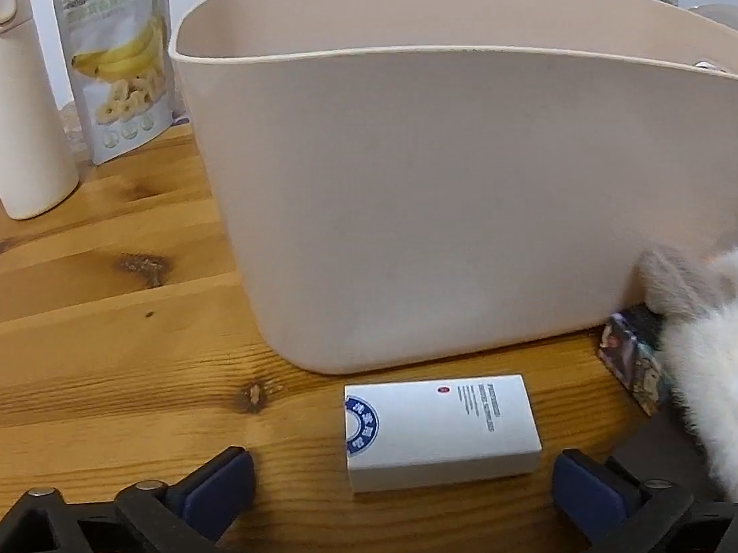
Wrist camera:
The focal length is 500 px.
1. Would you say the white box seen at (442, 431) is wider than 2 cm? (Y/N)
Y
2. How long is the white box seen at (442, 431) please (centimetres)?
5.9
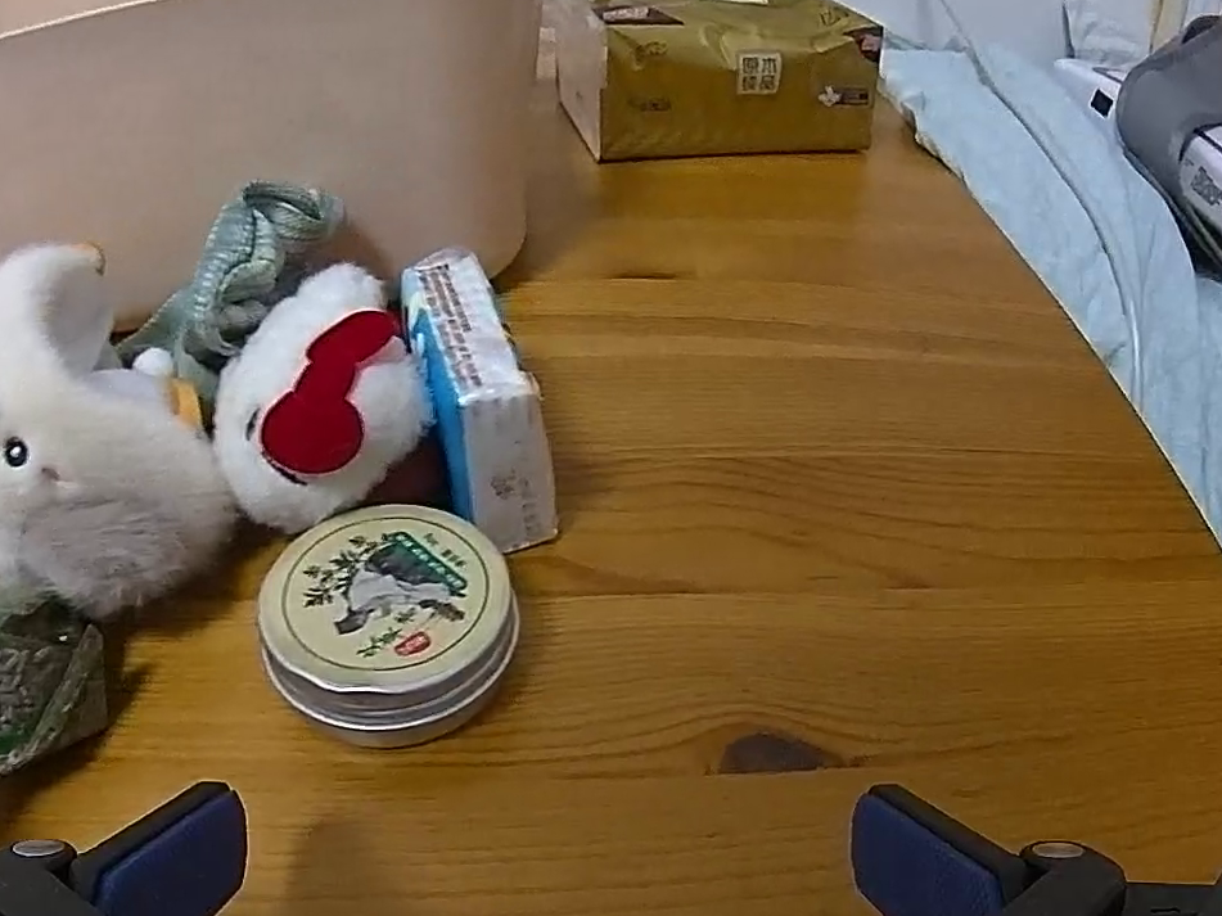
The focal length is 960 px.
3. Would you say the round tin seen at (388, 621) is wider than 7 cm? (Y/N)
N
